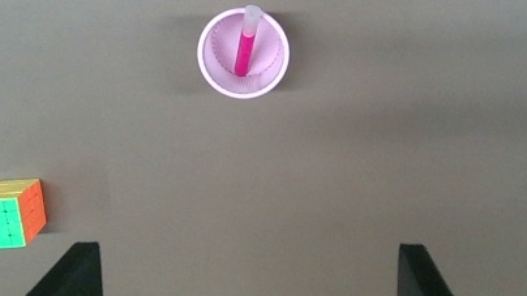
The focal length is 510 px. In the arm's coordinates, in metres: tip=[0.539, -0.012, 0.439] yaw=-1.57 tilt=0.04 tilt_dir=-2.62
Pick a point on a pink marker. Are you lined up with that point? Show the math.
Pink marker: pixel (251, 12)
Spot straight below the gripper: (268, 91)
Gap right in the image ≈ -0.013 m
Gap up in the image ≈ 0.091 m
Image right, in the arm's axes = (cos(yaw), sin(yaw)) = (cos(-1.57), sin(-1.57)) = (0.001, -1.000)
Image up, in the arm's axes = (-sin(yaw), cos(yaw)) = (1.000, 0.001)
Move = gap right · image right + gap up · image up = -0.013 · (0.001, -1.000) + 0.091 · (1.000, 0.001) = (0.091, 0.013) m
Goal = tip + move = (0.539, -0.012) + (0.091, 0.013) = (0.630, 0.001) m
Distance to move = √(0.091² + 0.013²) = 0.092 m
Lined up (within 0.02 m)? 0.092 ≥ 0.02, so no
